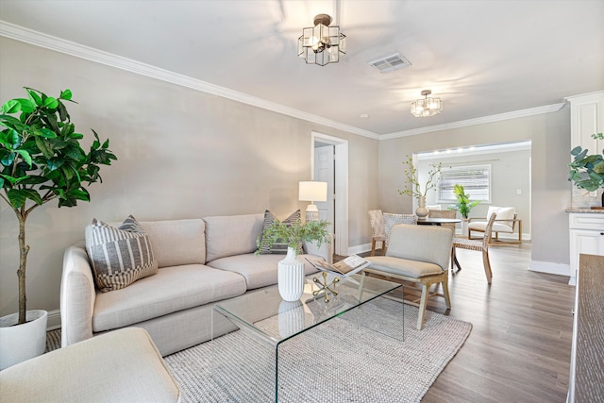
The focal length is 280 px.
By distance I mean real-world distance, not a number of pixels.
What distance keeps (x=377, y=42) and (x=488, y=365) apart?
2.58 metres

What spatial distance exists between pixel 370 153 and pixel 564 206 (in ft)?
10.3

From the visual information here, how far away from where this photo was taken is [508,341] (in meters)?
2.17

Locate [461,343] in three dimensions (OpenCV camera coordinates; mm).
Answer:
(1205, 1073, 2129)

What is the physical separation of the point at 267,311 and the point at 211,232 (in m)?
1.50

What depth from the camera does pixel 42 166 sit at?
6.16 ft

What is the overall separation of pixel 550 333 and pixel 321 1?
122 inches

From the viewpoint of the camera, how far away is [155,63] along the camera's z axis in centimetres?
280

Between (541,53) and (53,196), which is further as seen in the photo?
(541,53)

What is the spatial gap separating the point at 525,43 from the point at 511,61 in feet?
1.15

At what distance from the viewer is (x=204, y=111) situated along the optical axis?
3320 millimetres

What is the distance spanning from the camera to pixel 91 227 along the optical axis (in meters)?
2.03

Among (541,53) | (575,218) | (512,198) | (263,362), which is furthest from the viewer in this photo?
(512,198)

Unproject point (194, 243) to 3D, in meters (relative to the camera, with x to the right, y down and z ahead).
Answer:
(-1.06, 0.42, 2.78)

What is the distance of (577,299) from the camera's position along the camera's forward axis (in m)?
0.79

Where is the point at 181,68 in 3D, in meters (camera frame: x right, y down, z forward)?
(-1.24, -1.37, 2.90)

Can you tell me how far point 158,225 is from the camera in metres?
2.64

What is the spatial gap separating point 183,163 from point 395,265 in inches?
97.4

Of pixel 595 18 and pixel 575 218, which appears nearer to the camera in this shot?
pixel 595 18

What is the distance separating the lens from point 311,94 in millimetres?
3617

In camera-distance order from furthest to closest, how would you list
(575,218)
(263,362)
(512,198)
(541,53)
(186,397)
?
(512,198)
(575,218)
(541,53)
(263,362)
(186,397)

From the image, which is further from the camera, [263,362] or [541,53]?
[541,53]

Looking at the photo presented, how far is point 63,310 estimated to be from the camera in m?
1.60
